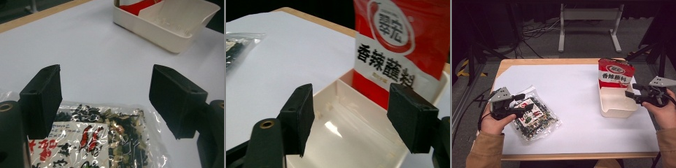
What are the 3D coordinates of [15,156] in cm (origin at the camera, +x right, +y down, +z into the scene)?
(-3.0, 2.3, 4.7)

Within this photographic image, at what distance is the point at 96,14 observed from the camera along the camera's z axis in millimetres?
491

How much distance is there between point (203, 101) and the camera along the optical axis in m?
0.080

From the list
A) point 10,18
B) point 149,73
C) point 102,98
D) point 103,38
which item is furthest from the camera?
point 10,18

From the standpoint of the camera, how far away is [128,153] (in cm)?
20.2

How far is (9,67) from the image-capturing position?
0.949 feet

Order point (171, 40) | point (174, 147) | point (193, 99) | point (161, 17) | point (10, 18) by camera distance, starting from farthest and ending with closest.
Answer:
point (10, 18)
point (161, 17)
point (171, 40)
point (174, 147)
point (193, 99)

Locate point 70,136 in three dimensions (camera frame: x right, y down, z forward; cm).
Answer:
(-5.4, 6.9, 20.2)

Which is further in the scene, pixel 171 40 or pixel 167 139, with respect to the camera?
pixel 171 40

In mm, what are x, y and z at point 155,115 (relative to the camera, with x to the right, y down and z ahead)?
(71, 53, 274)

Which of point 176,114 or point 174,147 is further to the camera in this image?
point 174,147

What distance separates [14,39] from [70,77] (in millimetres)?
181

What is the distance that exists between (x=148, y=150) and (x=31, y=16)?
474 mm

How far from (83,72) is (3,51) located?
0.180 meters

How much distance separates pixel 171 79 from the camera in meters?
0.090

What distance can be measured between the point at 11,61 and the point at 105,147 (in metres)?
0.252

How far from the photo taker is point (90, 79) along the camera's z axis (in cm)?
30.3

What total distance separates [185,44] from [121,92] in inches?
8.04

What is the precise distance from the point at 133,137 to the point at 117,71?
14.9cm

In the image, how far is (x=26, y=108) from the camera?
7.1 centimetres

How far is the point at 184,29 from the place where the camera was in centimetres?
47.6

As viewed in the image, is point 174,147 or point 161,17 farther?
point 161,17

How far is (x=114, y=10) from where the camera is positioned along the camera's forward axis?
43.2cm
